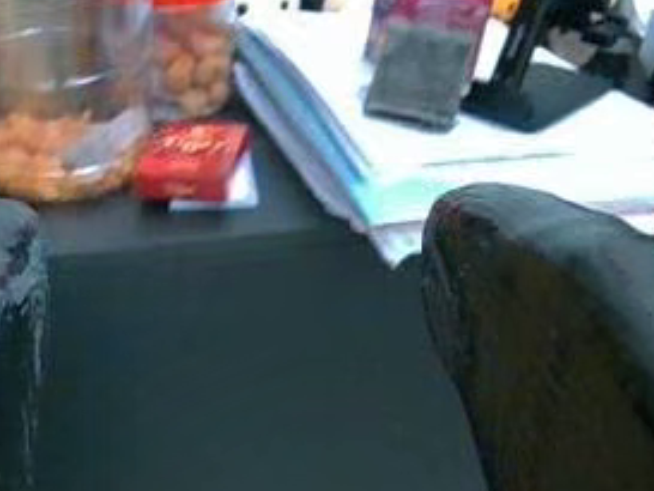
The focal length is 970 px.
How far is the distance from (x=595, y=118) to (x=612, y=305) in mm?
602

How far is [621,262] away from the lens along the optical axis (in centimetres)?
7.4

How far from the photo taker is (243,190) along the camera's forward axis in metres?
0.641

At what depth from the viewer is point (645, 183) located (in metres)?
0.616

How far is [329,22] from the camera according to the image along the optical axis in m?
0.799

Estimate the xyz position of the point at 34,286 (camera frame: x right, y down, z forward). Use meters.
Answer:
(-0.025, 0.003, 0.081)

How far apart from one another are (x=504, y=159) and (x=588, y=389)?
0.544m

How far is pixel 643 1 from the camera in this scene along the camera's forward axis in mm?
916

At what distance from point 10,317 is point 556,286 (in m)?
0.041

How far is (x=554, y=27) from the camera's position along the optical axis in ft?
2.211

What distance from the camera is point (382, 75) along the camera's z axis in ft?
2.096

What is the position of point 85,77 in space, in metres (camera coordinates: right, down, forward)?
(-0.156, -0.108, 0.616)

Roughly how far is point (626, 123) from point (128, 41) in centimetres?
31.6

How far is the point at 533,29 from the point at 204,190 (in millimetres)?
223

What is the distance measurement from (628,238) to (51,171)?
0.578 meters

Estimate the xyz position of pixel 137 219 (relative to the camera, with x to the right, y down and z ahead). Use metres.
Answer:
(-0.121, -0.017, 0.609)

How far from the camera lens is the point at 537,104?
2.131 feet

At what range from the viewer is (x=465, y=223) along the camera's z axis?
0.094 m
